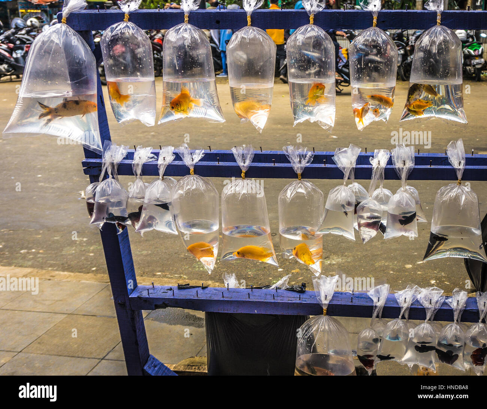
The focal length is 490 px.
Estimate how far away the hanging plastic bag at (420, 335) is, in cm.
190.9
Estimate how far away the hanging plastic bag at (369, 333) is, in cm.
195.9
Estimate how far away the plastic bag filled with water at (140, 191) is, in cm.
193.7
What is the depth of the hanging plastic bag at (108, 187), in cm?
192.9
